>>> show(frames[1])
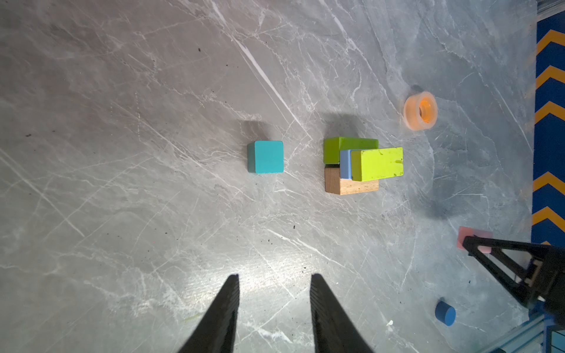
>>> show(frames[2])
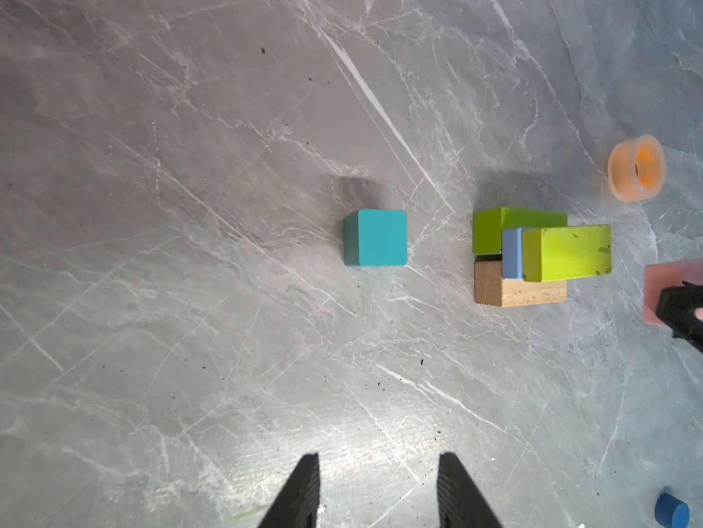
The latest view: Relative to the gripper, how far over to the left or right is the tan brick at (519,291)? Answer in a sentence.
Centering the tool tip on the tan brick at (519,291) calls for a sideways translation of 0.098m to the right.
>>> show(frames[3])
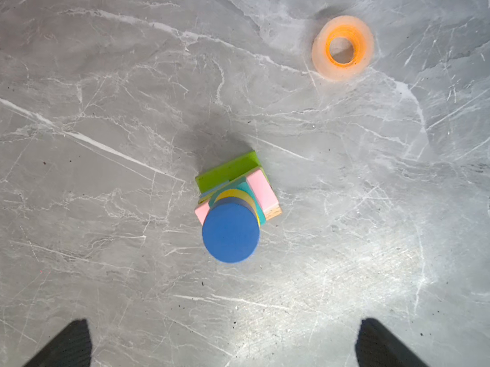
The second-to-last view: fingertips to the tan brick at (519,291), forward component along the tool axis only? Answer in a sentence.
The gripper's remaining advance to be level with the tan brick at (519,291) is 0.136m.
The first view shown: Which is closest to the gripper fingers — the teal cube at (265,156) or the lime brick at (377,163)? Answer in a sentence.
Of the lime brick at (377,163) and the teal cube at (265,156), the fingertips are closer to the teal cube.
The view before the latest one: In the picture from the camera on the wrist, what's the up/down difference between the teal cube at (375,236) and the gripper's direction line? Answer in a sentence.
The up/down move of the end effector in its own frame that lines it up with the teal cube at (375,236) is 0.027m up.
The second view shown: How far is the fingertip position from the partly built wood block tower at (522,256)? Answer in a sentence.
The distance separating the partly built wood block tower at (522,256) from the fingertips is 0.157m.
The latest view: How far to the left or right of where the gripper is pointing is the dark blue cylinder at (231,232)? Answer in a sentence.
Seen from the wrist camera, the dark blue cylinder at (231,232) is offset from the fingertips by 0.005m to the right.
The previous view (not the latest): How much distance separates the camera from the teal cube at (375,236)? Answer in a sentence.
Along the camera's viewing axis, the teal cube at (375,236) is 0.184m out.
